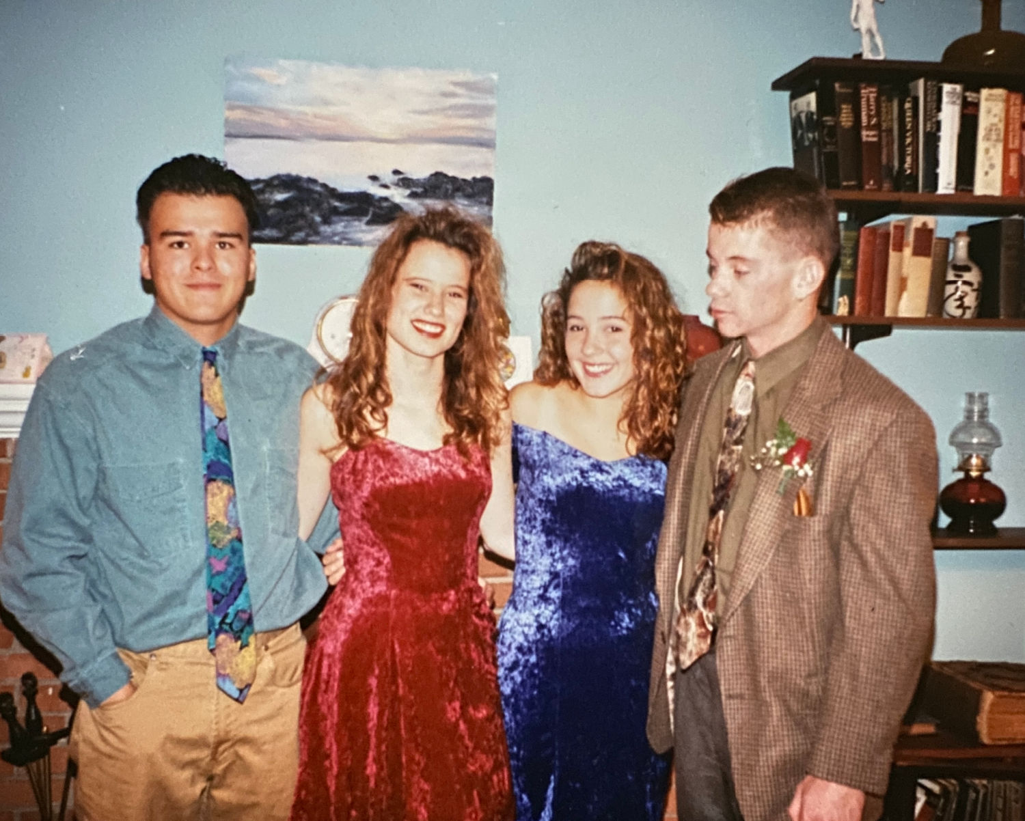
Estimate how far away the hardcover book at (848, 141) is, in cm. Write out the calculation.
Edge pixels: (846, 82), (850, 189)
Physical size ≈ 32.0 cm
Size in pixels = √((850 - 846)² + (189 - 82)²) = 107 px
Focal length ≈ 820 px
Depth = focal length · physical size / size in pixels = 820 · 32.0 / 107 = 245.2 cm
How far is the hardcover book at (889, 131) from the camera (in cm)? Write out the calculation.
Edge pixels: (889, 85), (889, 191)
Physical size ≈ 32.1 cm
Size in pixels = 191 - 85 = 106 px
Depth = focal length · physical size / size in pixels = 820 · 32.1 / 106 = 248.3 cm
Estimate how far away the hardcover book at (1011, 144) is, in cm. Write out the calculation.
Edge pixels: (1013, 92), (1011, 195)
Physical size ≈ 32.2 cm
Size in pixels = √((1013 - 1011)² + (195 - 92)²) = 103 px
Depth = focal length · physical size / size in pixels = 820 · 32.2 / 103 = 256.3 cm
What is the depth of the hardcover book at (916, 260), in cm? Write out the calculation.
Edge pixels: (921, 215), (911, 317)
Physical size ≈ 31.9 cm
Size in pixels = √((921 - 911)² + (317 - 215)²) = 102 px
Depth = focal length · physical size / size in pixels = 820 · 31.9 / 102 = 256.5 cm
